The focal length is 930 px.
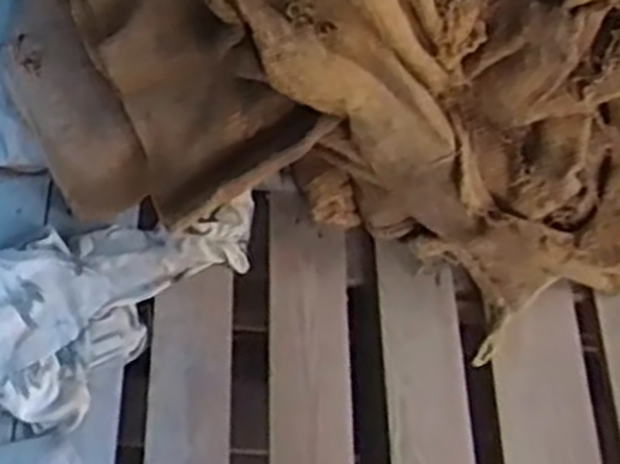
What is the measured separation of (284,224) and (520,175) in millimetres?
251

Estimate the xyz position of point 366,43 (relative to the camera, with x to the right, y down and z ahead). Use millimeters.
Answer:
(51, -176, 860)

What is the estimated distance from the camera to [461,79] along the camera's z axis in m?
0.897

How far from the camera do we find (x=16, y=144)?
3.131ft

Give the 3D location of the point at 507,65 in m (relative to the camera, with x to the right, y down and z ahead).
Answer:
(0.184, -0.159, 0.897)

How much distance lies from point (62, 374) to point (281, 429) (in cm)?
22.0

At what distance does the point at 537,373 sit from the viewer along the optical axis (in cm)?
98.4

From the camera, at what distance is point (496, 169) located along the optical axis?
94.3cm

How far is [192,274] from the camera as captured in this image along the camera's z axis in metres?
0.968

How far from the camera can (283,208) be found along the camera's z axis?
1025 millimetres

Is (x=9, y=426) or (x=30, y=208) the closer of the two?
(x=9, y=426)

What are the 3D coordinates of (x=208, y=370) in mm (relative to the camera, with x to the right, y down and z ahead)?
(-104, 137, 942)

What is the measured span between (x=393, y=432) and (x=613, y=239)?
0.283 metres

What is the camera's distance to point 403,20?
2.803 ft

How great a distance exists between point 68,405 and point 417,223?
15.57 inches

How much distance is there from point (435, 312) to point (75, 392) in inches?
14.67

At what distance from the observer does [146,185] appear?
0.936 m

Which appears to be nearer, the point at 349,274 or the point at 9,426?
the point at 9,426

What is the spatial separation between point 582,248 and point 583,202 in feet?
0.147

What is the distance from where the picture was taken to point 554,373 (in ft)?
3.223
